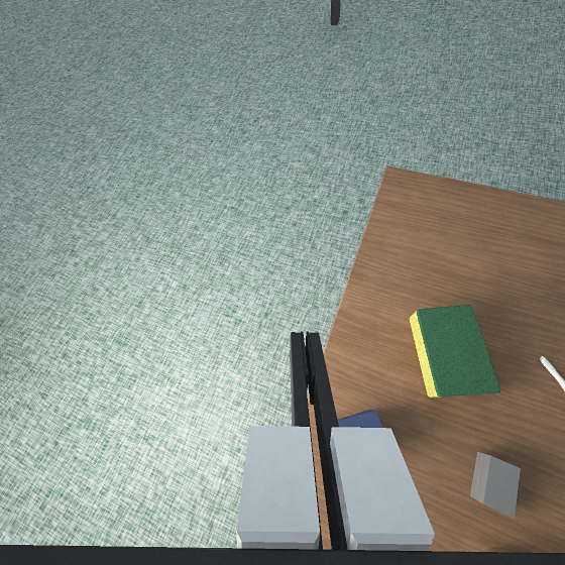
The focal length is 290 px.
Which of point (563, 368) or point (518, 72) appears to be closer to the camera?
point (563, 368)

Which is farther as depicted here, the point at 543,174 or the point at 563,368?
the point at 543,174

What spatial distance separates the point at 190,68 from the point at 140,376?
7.114ft

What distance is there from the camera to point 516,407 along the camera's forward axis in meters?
0.349

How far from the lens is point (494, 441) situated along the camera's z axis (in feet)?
1.110

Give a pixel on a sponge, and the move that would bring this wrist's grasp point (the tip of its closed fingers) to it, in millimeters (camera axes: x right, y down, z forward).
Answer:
(452, 352), offset (195, 58, 223)

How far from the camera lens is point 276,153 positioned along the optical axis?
1.697m

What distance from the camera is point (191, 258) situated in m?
1.485

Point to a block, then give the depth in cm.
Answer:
(495,483), 30.1 cm

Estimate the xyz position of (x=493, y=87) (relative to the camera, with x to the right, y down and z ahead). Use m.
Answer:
(1.247, -1.152, 1.703)

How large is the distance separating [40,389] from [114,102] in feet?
6.357

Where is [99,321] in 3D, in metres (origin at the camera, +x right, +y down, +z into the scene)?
(-0.893, 0.189, 1.407)

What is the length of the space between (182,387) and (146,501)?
1.354 feet

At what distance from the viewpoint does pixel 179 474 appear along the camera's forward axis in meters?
1.112

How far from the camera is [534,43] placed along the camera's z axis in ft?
5.922

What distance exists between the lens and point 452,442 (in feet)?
1.124

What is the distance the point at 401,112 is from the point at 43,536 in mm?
2607

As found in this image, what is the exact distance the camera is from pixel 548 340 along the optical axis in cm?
37.3

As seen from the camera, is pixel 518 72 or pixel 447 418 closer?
pixel 447 418
